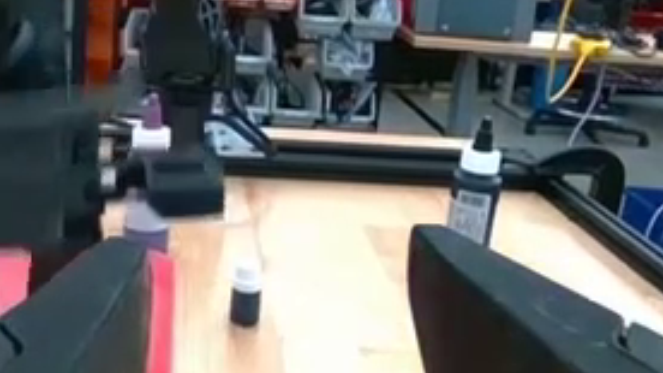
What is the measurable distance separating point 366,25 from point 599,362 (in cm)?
213.5

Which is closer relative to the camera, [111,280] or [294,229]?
[111,280]

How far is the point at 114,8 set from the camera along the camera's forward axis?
2214 mm

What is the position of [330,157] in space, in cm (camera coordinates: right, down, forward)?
(-0.4, -3.1, 82.2)

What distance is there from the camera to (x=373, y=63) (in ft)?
7.29

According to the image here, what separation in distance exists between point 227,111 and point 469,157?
30.8cm

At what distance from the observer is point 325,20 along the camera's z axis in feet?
7.02

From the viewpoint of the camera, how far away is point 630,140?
374.0cm

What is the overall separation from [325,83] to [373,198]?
1.49m

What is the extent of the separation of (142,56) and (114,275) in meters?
0.65

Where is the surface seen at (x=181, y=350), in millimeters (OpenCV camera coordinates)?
(-91, 97, 467)

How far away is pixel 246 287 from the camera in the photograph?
1.651 ft

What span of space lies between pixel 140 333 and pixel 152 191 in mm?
222

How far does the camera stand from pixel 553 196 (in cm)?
82.3

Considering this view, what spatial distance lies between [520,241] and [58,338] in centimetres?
65.9

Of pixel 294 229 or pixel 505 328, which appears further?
pixel 294 229

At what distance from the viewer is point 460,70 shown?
2390 mm

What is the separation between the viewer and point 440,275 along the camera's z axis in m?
0.10

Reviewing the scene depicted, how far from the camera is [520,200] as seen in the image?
81.0 centimetres

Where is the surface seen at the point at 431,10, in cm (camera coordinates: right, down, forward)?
(25.8, -47.0, 211.4)
